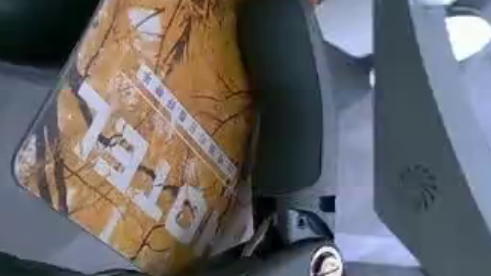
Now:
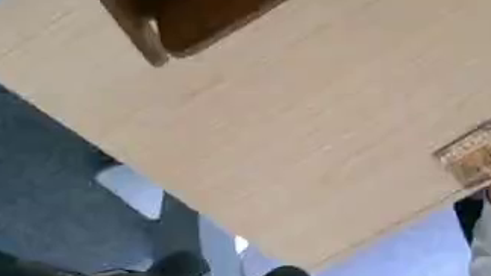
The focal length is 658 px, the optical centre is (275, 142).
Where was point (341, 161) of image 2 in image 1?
out of view
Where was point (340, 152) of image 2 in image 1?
out of view
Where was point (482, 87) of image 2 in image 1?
out of view
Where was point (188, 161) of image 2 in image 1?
out of view
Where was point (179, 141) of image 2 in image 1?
out of view
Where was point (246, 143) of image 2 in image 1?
out of view
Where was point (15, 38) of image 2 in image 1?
out of view
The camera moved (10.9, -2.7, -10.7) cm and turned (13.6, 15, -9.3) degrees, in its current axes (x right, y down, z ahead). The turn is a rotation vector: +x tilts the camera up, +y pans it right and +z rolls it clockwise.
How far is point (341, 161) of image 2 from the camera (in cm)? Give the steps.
Same point in image 1: out of view, so can't triangulate
Estimated depth ~ 52.2 cm
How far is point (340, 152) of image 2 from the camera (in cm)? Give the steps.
Same point in image 1: out of view, so can't triangulate
Estimated depth ~ 51.0 cm
